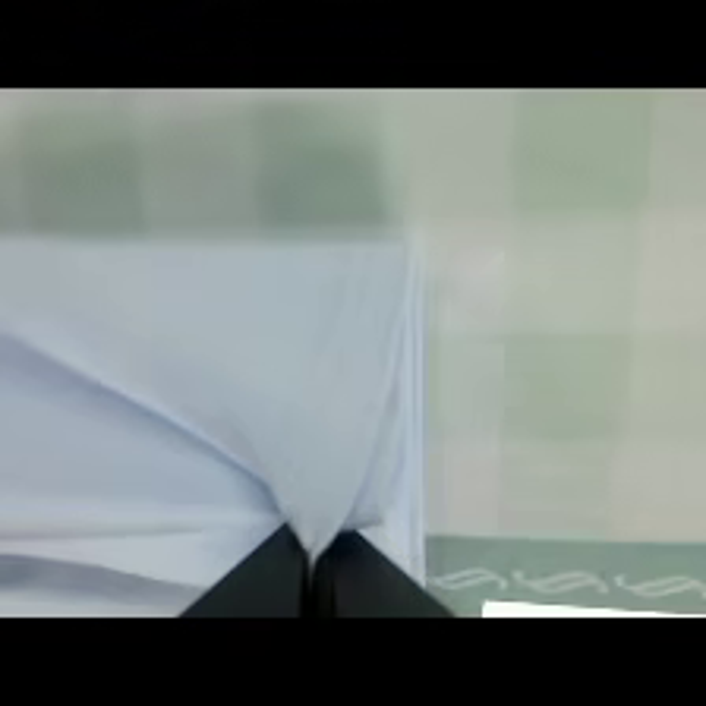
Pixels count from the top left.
**What's the camera depth reading for pixel (638,578)?**
27.2 cm.

**Distance, pixel (638,578) to pixel (269,452)?**
14.6 cm.

**Depth of pixel (297,291) from the viewer?**
24.9 cm.

